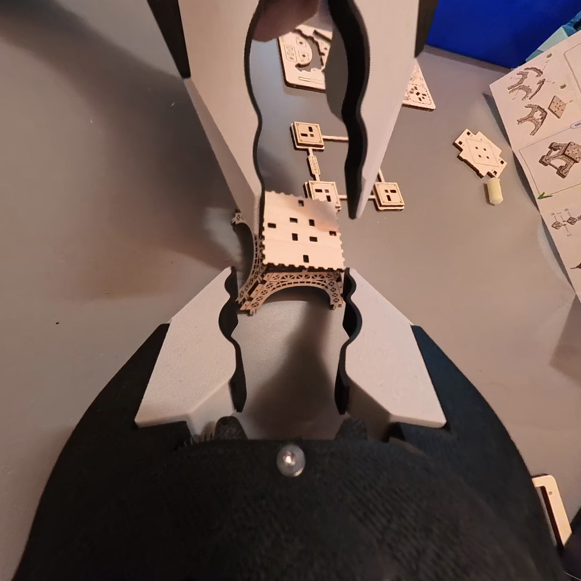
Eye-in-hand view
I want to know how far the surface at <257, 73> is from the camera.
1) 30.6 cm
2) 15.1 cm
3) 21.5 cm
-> 3)
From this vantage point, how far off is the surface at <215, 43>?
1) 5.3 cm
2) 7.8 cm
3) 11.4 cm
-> 2)
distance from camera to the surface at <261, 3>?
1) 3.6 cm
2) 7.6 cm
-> 2)
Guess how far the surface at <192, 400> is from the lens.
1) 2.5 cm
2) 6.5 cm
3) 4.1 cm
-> 2)
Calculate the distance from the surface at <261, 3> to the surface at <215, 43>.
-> 1.8 cm
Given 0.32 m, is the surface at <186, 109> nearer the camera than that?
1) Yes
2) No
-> 1)
